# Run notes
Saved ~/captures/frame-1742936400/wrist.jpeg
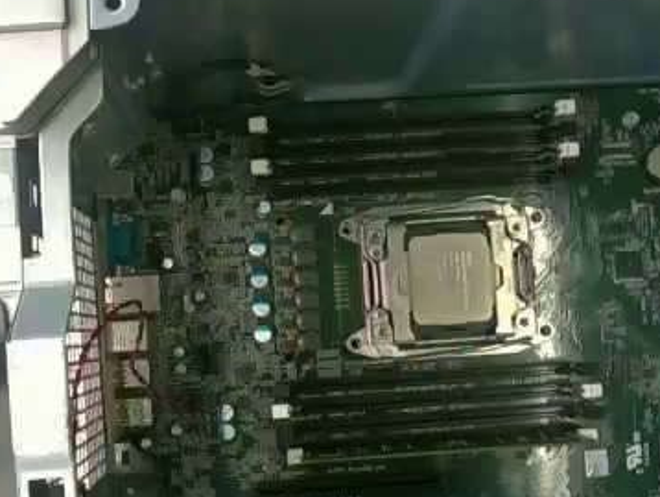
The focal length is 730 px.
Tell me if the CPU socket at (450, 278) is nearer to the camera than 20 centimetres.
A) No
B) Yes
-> A
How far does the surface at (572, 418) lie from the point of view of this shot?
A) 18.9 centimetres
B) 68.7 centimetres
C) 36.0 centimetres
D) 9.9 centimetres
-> C
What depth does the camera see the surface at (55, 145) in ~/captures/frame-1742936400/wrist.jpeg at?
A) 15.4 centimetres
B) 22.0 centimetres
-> B
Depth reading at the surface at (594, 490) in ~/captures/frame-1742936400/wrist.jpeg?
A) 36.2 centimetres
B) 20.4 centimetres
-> A
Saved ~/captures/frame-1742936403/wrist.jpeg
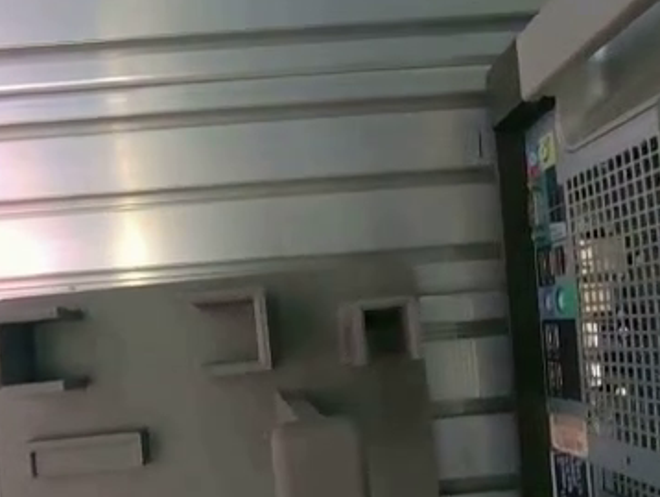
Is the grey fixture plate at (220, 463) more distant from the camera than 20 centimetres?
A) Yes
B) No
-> A
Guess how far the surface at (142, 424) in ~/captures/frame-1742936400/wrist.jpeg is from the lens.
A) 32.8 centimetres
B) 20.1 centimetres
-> A
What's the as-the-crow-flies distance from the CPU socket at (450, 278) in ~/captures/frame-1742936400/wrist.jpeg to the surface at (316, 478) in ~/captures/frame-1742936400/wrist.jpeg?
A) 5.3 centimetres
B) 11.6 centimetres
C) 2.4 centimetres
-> B
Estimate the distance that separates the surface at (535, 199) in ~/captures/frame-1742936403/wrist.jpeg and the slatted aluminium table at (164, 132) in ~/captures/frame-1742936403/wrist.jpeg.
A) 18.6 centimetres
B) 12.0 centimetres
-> A
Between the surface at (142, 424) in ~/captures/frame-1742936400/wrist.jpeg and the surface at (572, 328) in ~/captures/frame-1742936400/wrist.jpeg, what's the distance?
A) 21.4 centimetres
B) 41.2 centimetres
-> A
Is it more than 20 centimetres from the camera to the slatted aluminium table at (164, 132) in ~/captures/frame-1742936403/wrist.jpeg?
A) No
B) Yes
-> B
